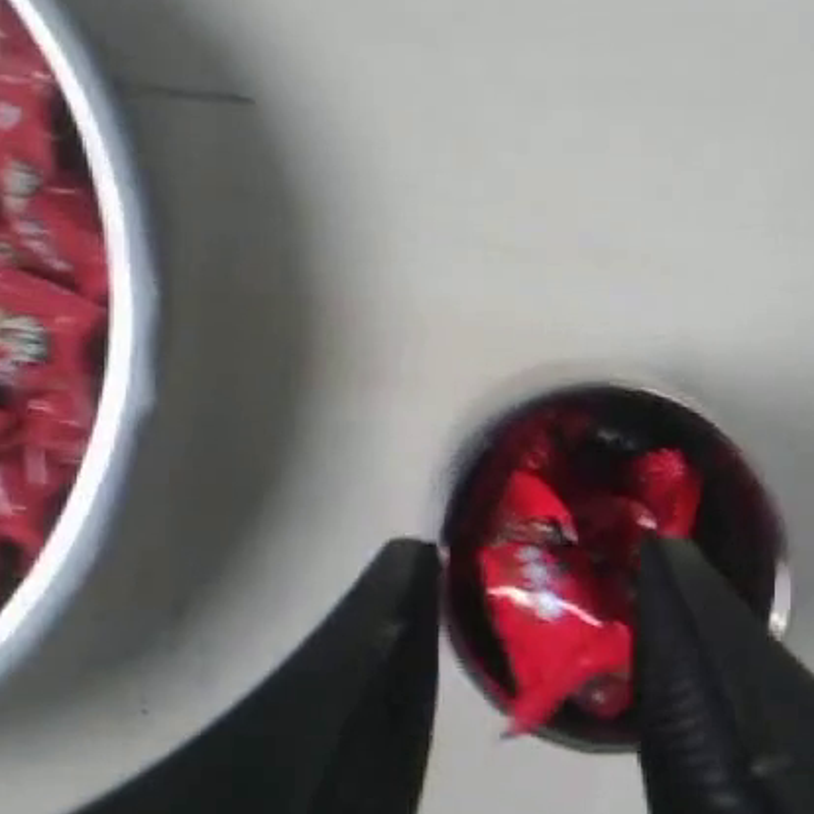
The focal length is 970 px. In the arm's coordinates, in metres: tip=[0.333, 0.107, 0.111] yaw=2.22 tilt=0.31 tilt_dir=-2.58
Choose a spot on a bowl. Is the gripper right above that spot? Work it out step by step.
Bowl: pixel (10, 636)
Where the gripper would land: (527, 511)
Gap right in the image ~ -0.110 m
Gap up in the image ~ -0.037 m
Image right, in the arm's axes = (cos(yaw), sin(yaw)) = (cos(2.22), sin(2.22)) = (-0.605, 0.797)
Image up, in the arm's axes = (-sin(yaw), cos(yaw)) = (-0.797, -0.605)
Move = gap right * image right + gap up * image up = -0.110 * (-0.605, 0.797) + (-0.037) * (-0.797, -0.605) = (0.096, -0.065) m
New position = tip + move = (0.333, 0.107) + (0.096, -0.065) = (0.429, 0.042) m
Length of the move = sqrt(0.096**2 + (-0.065)**2) = 0.116 m
Lined up (within 0.02 m)? 0.116 >= 0.02, so no
